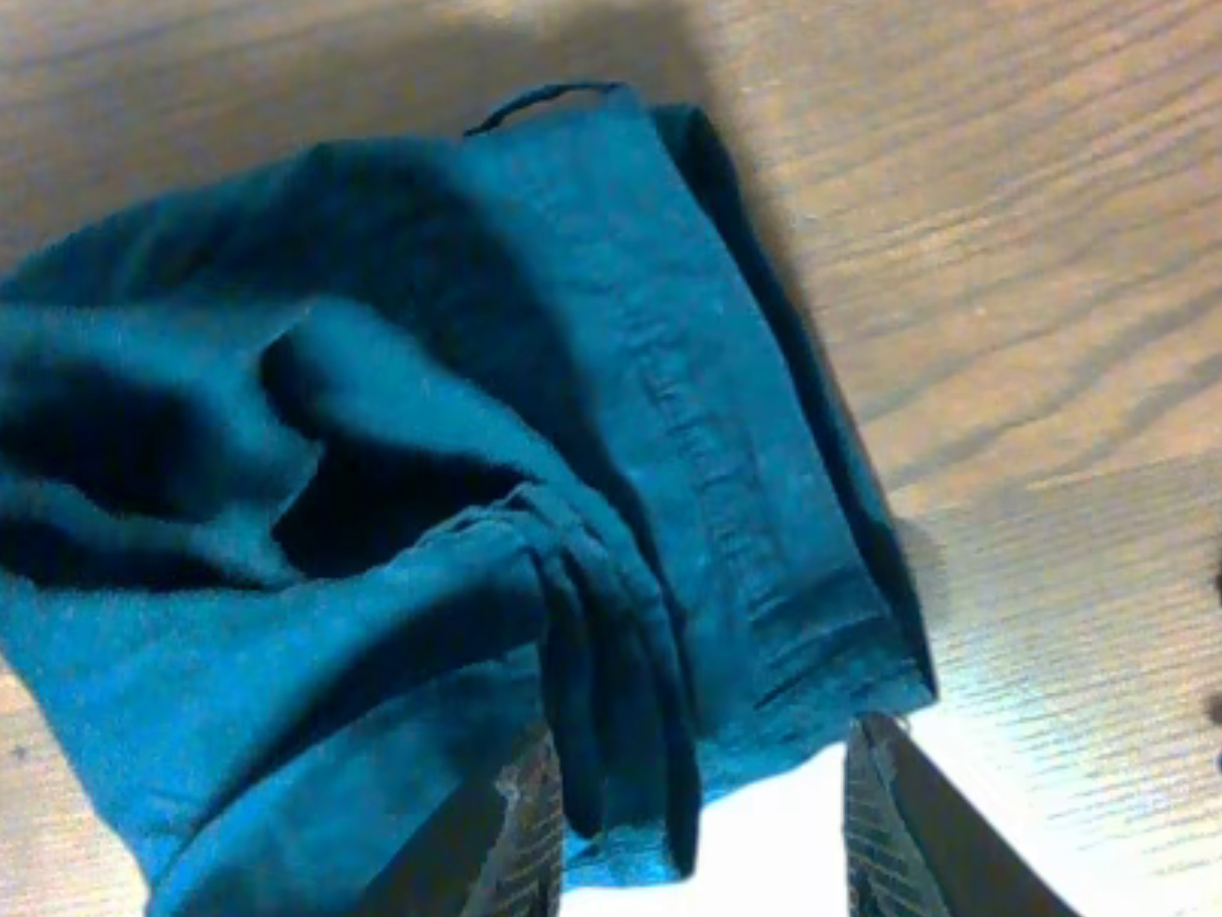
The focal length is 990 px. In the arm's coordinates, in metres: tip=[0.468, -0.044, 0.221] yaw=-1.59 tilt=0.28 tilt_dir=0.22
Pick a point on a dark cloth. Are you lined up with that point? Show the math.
Dark cloth: pixel (373, 458)
Where the gripper would land: (745, 449)
Gap right in the picture ~ -0.112 m
Gap up in the picture ~ -0.003 m
Picture right, in the arm's axes = (cos(yaw), sin(yaw)) = (cos(-1.59), sin(-1.59)) = (-0.019, -1.000)
Picture up, in the arm's axes = (-sin(yaw), cos(yaw)) = (1.000, -0.019)
Move = gap right * picture right + gap up * picture up = -0.112 * (-0.019, -1.000) + (-0.003) * (1.000, -0.019) = (-0.001, 0.112) m
Target = tip + move = (0.468, -0.044) + (-0.001, 0.112) = (0.467, 0.068) m
Length of the move = sqrt((-0.001)**2 + 0.112**2) = 0.112 m
Lined up (within 0.02 m)? 0.112 >= 0.02, so no
